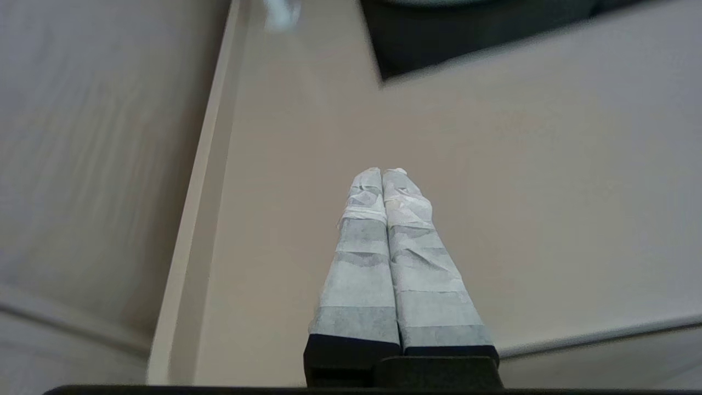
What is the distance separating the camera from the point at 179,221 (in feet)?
1.216

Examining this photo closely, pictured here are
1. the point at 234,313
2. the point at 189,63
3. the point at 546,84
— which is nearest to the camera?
the point at 234,313

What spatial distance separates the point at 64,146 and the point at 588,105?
42.7 cm

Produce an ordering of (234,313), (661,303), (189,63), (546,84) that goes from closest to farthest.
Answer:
1. (661,303)
2. (234,313)
3. (546,84)
4. (189,63)

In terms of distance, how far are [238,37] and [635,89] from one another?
455mm

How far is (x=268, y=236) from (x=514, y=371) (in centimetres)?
20.3

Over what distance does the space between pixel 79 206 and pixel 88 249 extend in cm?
3.5

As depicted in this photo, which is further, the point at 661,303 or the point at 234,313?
the point at 234,313

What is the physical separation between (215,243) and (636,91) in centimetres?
38.2

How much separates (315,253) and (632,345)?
21.1 cm

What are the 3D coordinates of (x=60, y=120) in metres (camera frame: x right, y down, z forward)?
(-0.226, -0.064, 0.277)

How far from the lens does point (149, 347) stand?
30.0 centimetres

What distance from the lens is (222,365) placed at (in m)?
0.250

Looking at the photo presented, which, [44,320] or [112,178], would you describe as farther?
[112,178]

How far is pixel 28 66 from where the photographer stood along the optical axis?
0.863 feet

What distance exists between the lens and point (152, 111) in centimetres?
37.4

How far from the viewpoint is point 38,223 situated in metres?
0.247

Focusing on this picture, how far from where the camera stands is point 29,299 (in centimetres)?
23.0

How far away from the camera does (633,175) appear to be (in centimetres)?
25.9

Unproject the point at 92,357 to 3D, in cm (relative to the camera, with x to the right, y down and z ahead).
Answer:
(-18.7, 11.2, 25.7)

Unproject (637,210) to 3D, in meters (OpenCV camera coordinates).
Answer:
(0.197, 0.005, 0.245)

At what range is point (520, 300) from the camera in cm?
23.0

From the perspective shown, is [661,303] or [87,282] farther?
[87,282]
